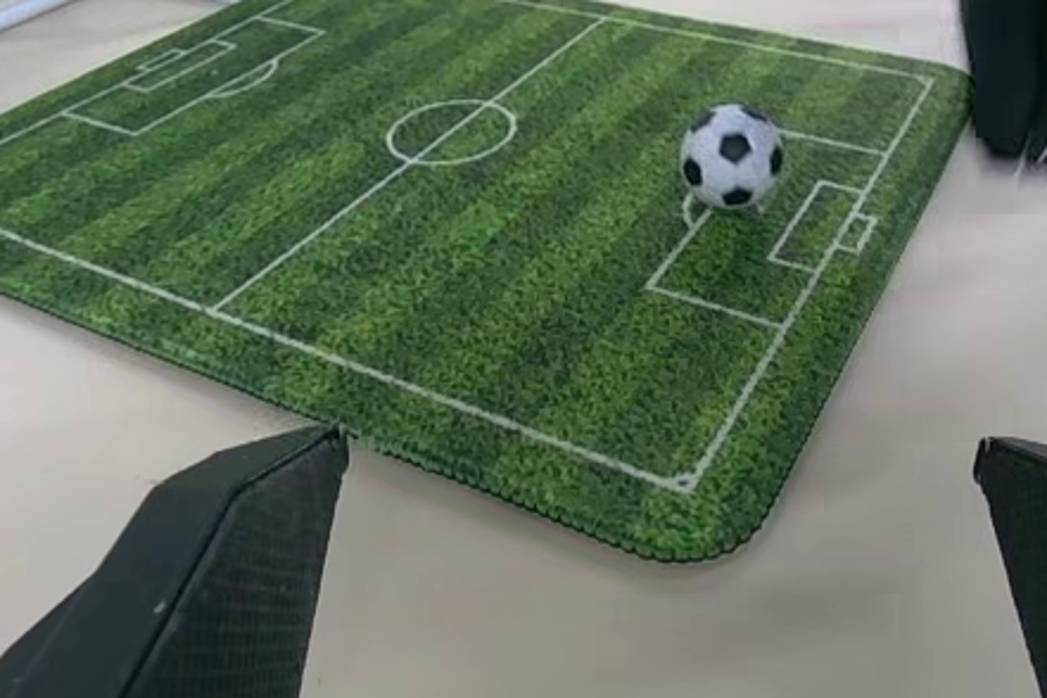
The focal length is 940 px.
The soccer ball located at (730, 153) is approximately 2.1cm in width.
